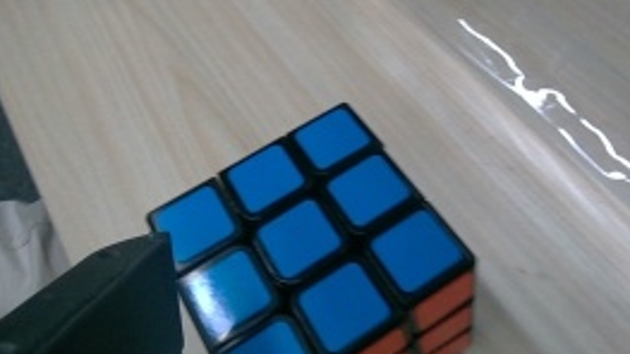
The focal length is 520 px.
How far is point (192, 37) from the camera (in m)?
0.229
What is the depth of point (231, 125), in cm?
20.4
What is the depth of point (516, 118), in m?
0.194
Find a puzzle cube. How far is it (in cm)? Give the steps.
Position in the image: (324, 264)
Edge pixels: (204, 341), (433, 211)
Size in pixels = sqrt((433 - 204)**2 + (341 - 211)**2) = 263 px
Real size ~ 5.5 cm
Distance = focal length * real size / size in pixels = 520 * 5.5 / 263 = 10.9 cm
